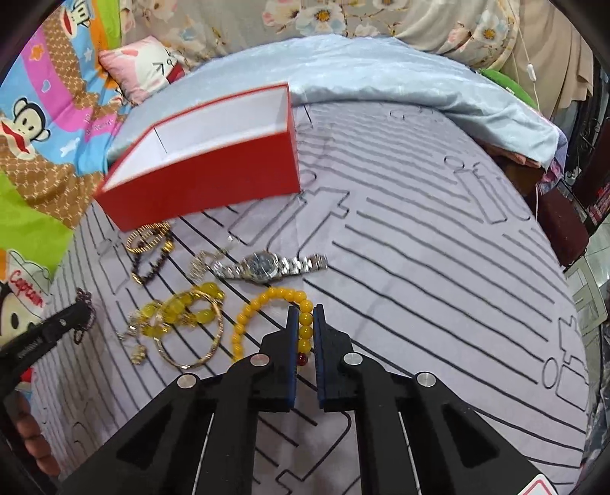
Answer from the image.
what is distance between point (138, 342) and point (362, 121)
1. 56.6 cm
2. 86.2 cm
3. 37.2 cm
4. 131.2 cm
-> 3. 37.2 cm
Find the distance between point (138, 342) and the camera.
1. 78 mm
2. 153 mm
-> 2. 153 mm
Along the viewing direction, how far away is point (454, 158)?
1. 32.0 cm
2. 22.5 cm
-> 2. 22.5 cm
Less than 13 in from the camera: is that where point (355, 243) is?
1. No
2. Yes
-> 2. Yes
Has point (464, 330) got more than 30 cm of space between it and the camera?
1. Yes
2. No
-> 2. No
